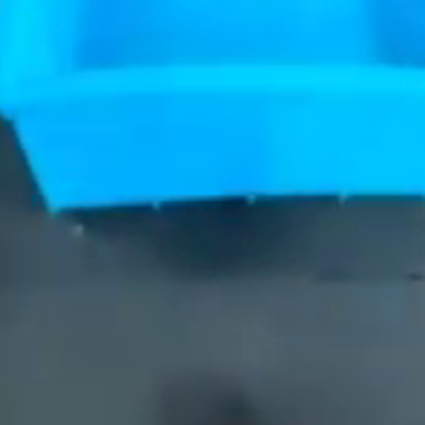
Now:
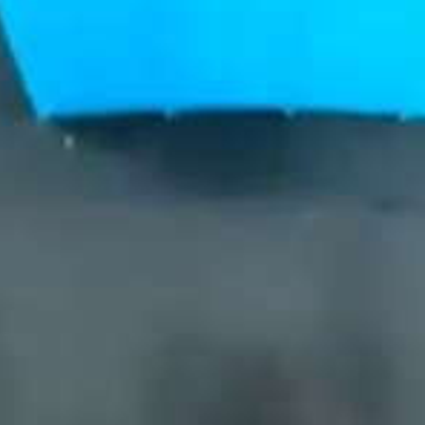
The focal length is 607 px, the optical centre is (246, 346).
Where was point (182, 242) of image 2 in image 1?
[172, 312]
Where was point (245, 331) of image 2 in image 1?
[223, 379]
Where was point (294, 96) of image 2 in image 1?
[254, 187]
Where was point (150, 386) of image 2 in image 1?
[155, 424]
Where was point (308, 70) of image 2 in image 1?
[265, 169]
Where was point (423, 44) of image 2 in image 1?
[355, 146]
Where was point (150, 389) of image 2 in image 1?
out of view
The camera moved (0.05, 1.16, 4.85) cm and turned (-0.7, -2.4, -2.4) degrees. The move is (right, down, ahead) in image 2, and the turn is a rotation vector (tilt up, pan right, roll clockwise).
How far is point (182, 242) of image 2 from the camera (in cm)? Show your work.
In image 1: (172, 312)
Lens distortion: small
Without the rotation = (172, 312) rotated by (0.7, 2.4, 2.4) degrees = (199, 302)
Shift in y = 302 - 242 = 60 px
Pixels from centre = 302 - 346 = -44 px
Depth = (focal length * move down - pixels from centre * move ahead) / shift = (607 * 1.16 - (-44) * 4.85) / 60 = (704.12 - (-213.4)) / 60 = 917.52 / 60 = 15.3 cm
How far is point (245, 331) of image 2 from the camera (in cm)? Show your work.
In image 1: (223, 379)
Lens distortion: small
Without the rotation = (223, 379) rotated by (0.7, 2.4, 2.4) degrees = (247, 371)
Shift in y = 371 - 331 = 40 px
Pixels from centre = 371 - 346 = 25 px
Depth = (focal length * move down - pixels from centre * move ahead) / shift = (607 * 1.16 - 25 * 4.85) / 40 = (704.12 - 121.25) / 40 = 582.87 / 40 = 14.6 cm
